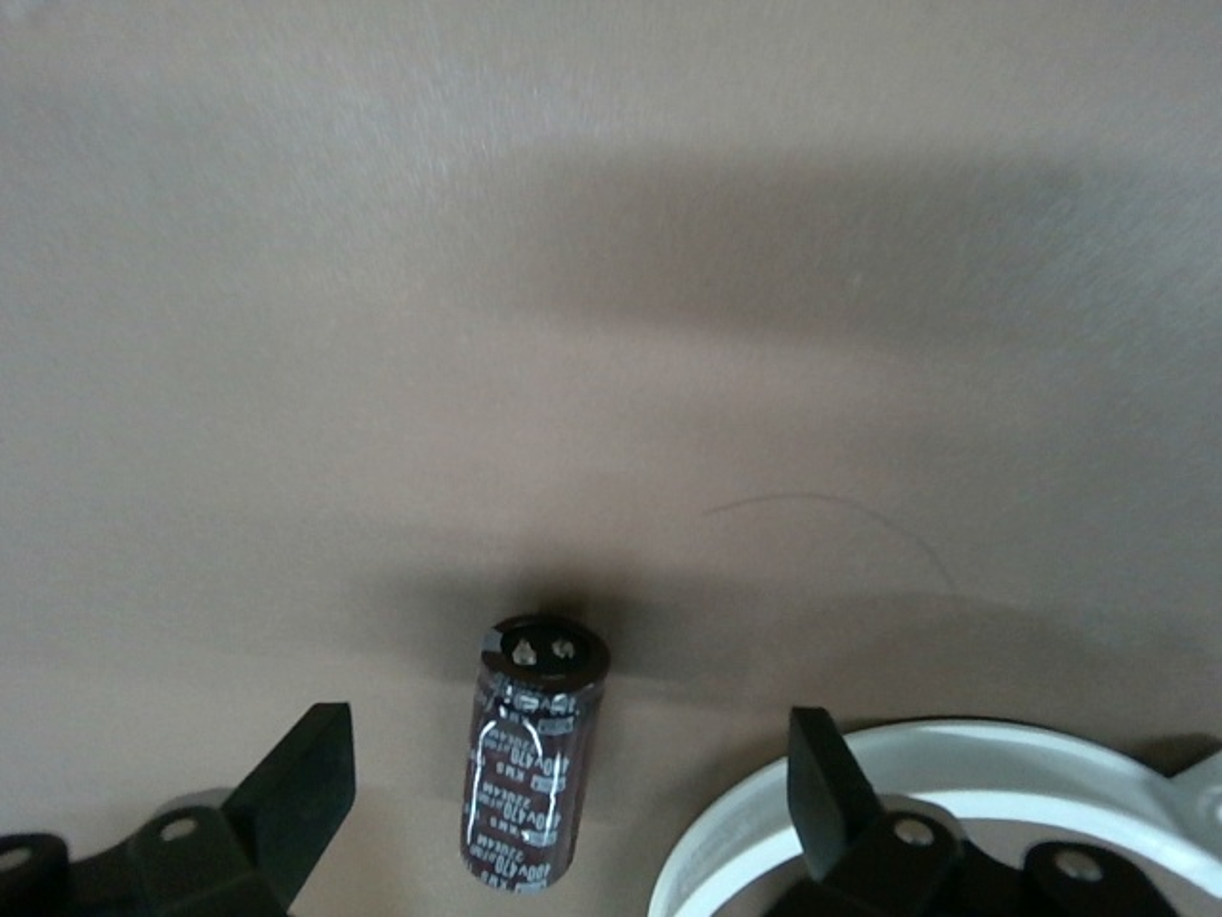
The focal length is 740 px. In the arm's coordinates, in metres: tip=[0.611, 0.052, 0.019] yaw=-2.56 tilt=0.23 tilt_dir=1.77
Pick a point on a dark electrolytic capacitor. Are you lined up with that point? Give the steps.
Dark electrolytic capacitor: at (545, 663)
Where the gripper would land: (570, 746)
Error right in the image ≈ -0.006 m
Error up in the image ≈ 0.016 m
Image right, in the arm's axes = (cos(yaw), sin(yaw)) = (cos(-2.56), sin(-2.56)) = (-0.836, -0.549)
Image up, in the arm's axes = (-sin(yaw), cos(yaw)) = (0.549, -0.836)
Move = error right × image right + error up × image up = -0.006 × (-0.836, -0.549) + 0.016 × (0.549, -0.836) = (0.014, -0.010) m
Goal = tip + move = (0.611, 0.052) + (0.014, -0.010) = (0.625, 0.042) m
Distance to move = √(0.014² + (-0.010)²) = 0.017 m
Lined up (within 0.02 m)? 0.017 < 0.02, so yes
